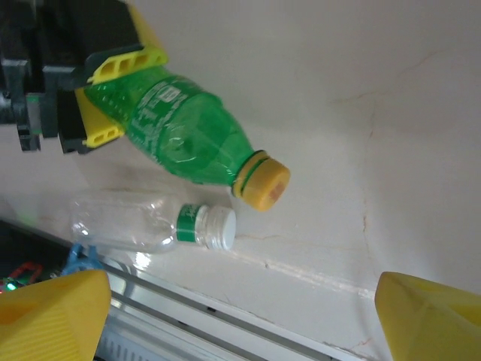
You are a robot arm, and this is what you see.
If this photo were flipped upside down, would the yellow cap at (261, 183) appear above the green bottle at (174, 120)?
yes
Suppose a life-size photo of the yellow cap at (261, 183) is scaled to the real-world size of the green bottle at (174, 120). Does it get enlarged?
yes
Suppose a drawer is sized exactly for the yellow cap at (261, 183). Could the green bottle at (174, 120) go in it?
no
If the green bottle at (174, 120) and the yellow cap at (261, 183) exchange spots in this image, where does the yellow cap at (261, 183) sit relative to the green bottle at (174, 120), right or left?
left
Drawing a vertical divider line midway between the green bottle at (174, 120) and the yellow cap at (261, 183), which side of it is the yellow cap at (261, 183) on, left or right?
right
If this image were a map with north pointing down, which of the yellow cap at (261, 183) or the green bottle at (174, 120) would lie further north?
the yellow cap
